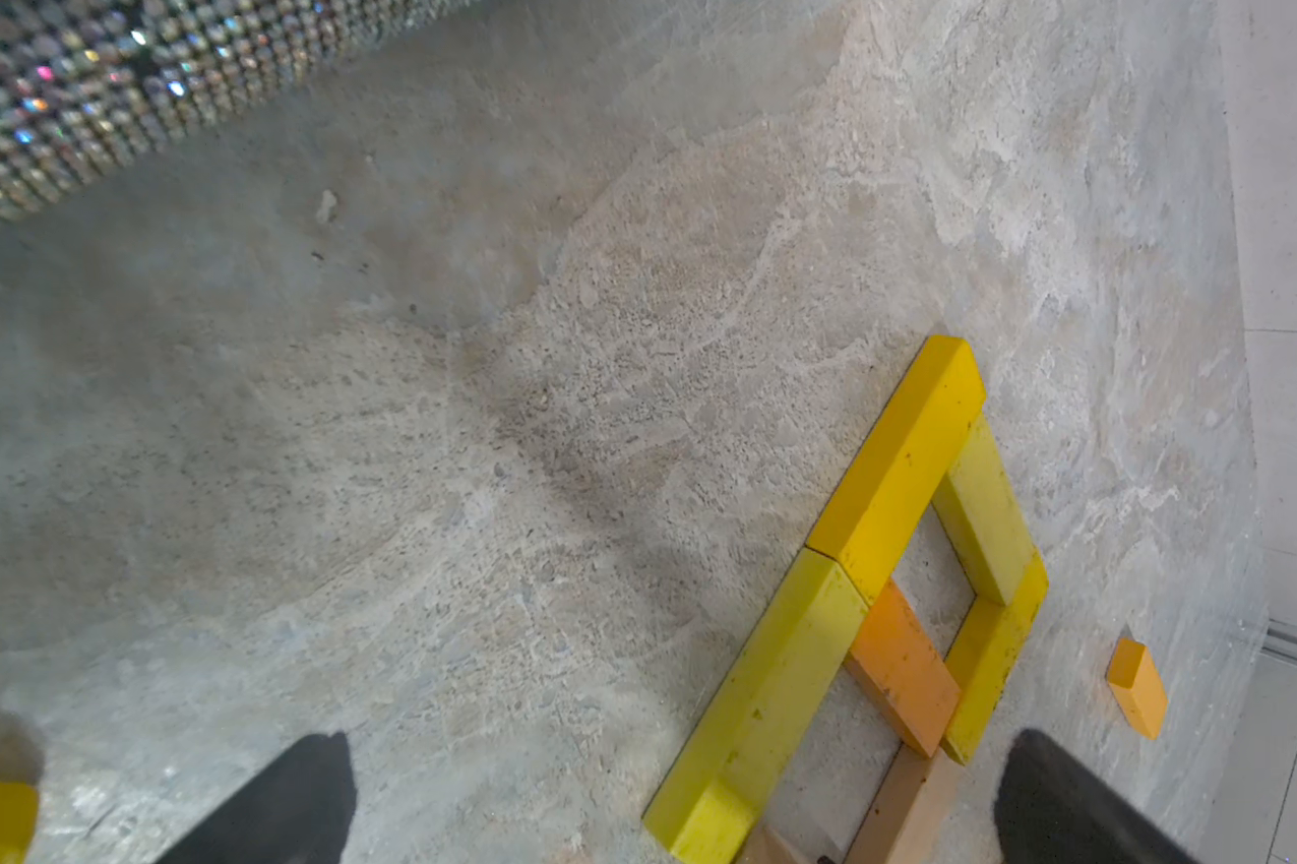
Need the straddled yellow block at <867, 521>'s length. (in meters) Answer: It measures roughly 0.086 m.
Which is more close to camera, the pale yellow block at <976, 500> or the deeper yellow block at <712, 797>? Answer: the deeper yellow block
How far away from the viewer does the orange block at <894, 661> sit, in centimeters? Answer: The depth is 23.5 cm.
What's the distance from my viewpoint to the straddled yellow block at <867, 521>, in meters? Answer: The depth is 0.213 m.
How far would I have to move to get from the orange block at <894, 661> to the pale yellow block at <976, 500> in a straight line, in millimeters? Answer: That's roughly 65 mm.
